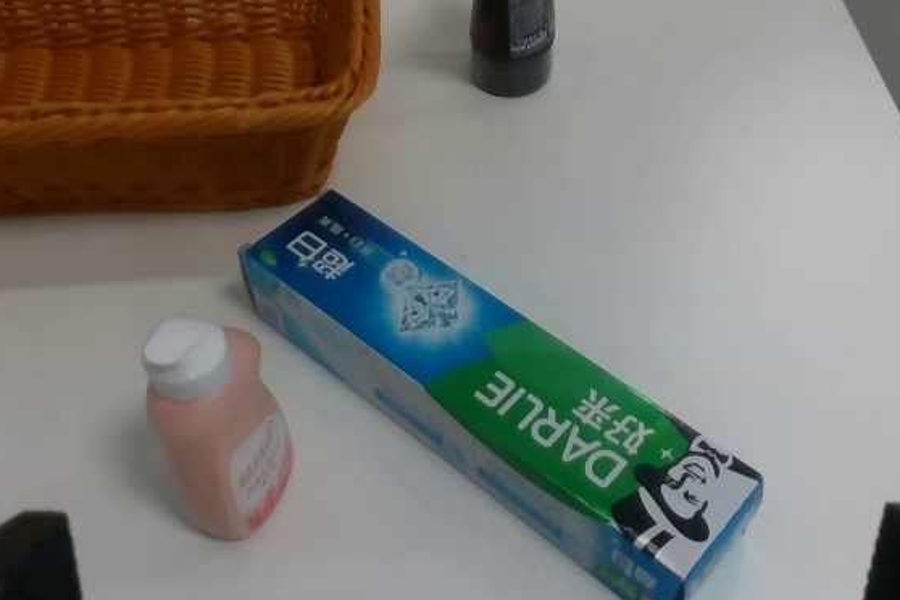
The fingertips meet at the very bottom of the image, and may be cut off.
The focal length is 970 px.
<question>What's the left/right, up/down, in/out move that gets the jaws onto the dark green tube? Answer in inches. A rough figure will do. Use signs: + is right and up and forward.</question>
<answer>(1, 1, 17)</answer>
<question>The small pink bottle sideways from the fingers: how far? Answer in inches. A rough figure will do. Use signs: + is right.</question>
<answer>-3</answer>
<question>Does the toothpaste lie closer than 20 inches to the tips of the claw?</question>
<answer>yes</answer>
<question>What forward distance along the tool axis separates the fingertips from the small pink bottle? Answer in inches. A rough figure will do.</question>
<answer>8</answer>
